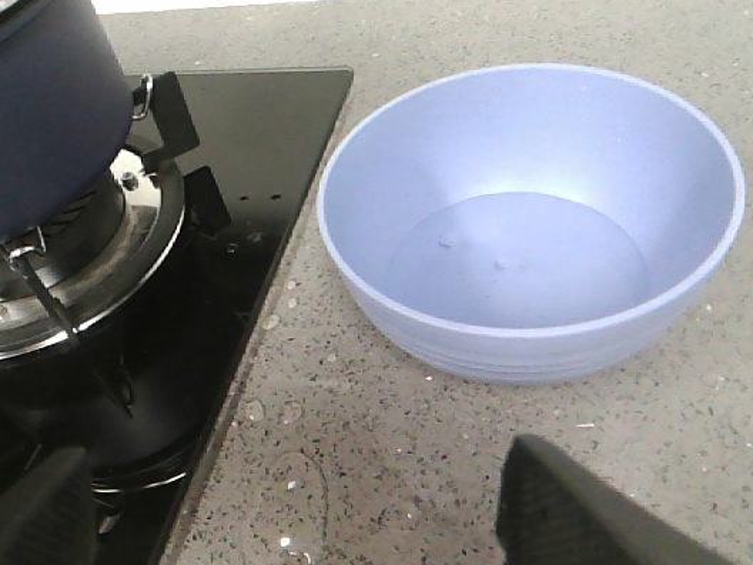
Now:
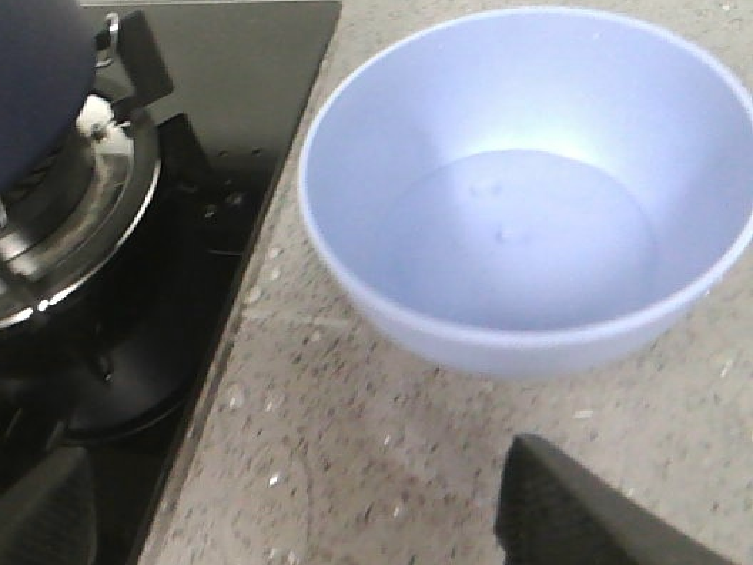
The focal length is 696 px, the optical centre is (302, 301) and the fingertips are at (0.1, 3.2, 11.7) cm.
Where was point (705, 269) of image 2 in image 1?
[694, 268]
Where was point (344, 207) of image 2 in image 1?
[358, 236]
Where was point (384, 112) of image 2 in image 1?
[394, 153]
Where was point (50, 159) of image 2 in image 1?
[86, 199]
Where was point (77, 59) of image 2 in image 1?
[118, 107]
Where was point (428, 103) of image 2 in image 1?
[434, 147]
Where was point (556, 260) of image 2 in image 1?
[555, 286]
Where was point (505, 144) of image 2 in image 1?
[505, 187]
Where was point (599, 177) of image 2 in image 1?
[593, 215]
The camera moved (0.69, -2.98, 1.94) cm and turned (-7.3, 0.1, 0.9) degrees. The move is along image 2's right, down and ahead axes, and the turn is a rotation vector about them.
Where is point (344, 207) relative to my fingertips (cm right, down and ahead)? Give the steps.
Same point in image 1: (358, 236)
Lens distortion: small
Corrected for the turn = (358, 236) rotated by (7.3, -0.1, -0.9) degrees = (356, 144)
Shift in y = 144 - 207 = -63 px
Pixels from centre = 144 - 301 = -157 px
Depth = (focal length × move down - pixels from centre × move ahead) / shift = (696 × (-2.98) - (-157) × 1.94) / (-63) = (-2074.08 - (-304.58)) / (-63) = -1769.5 / (-63) = 28.1 cm
Right of the camera = (x - centre x) × depth / focal length = (344 - 302) × 28.1 / 696 = 1.7 cm
Down from the camera = (y - centre y) × depth / focal length = (207 - 301) × 28.1 / 696 = -3.8 cm
From the fingertips = (right, down, depth) - fingertips = (1.7, -3.8, 28.1) - (0.1, 3.2, 11.7) = (1.6, -7.0, 16.4) cm
Between the fingers? no
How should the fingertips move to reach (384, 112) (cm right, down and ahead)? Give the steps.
Same point in image 1: (394, 153)
Lens distortion: small
Corrected for the turn = (394, 153) rotated by (7.3, -0.1, -0.9) degrees = (393, 56)
Shift in y = 56 - 112 = -56 px
Pixels from centre = 56 - 301 = -245 px
Depth = (focal length × move down - pixels from centre × move ahead) / shift = (696 × (-2.98) - (-245) × 1.94) / (-56) = (-2074.08 - (-475.3)) / (-56) = -1598.78 / (-56) = 28.5 cm
Right of the camera = (x - centre x) × depth / focal length = (384 - 302) × 28.5 / 696 = 3.4 cm
Down from the camera = (y - centre y) × depth / focal length = (112 - 301) × 28.5 / 696 = -7.7 cm
From the fingertips = (right, down, depth) - fingertips = (3.4, -7.7, 28.5) - (0.1, 3.2, 11.7) = (3.3, -10.9, 16.8) cm
Between the fingers? no
